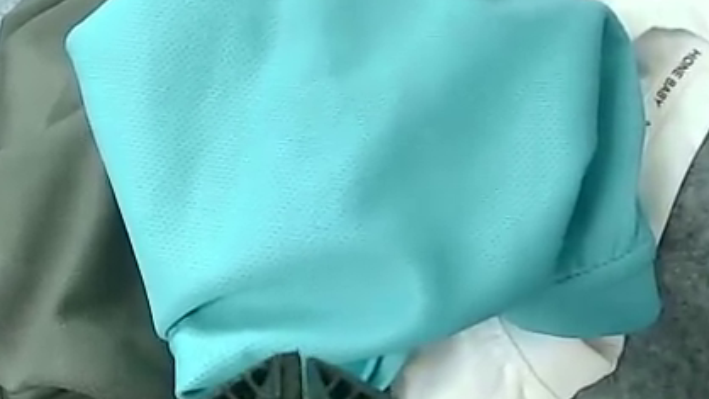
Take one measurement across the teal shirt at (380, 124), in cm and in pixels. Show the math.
True size ≈ 15.6 cm
Edges: (112, 185), (635, 68)
Apparent size = √((635 - 112)² + (185 - 68)²) = 536 px
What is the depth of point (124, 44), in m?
0.212
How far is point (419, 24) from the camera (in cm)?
20.8
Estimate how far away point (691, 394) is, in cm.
25.4
